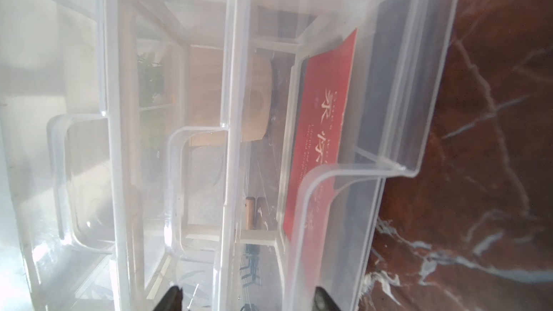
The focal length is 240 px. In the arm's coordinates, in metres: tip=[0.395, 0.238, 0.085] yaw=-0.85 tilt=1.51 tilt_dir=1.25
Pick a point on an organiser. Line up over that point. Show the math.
Organiser: at (126, 74)
Spot straight below the gripper: (428, 300)
Gap right in the image ~ 0.030 m (measured parallel to the ground, though from here the point appears left of the landing spot)
Gap up in the image ~ 0.078 m
Image right, in the arm's axes = (cos(yaw), sin(yaw)) = (cos(-0.85), sin(-0.85)) = (0.660, -0.751)
Image up, in the arm's axes = (-sin(yaw), cos(yaw)) = (0.751, 0.660)
Move = gap right * image right + gap up * image up = 0.030 * (0.660, -0.751) + 0.078 * (0.751, 0.660) = (0.078, 0.029) m
Goal = tip + move = (0.395, 0.238) + (0.078, 0.029) = (0.473, 0.267) m
Length of the move = sqrt(0.078**2 + 0.029**2) = 0.083 m
Lined up before moving (within 0.02 m)? 0.083 >= 0.02, so no
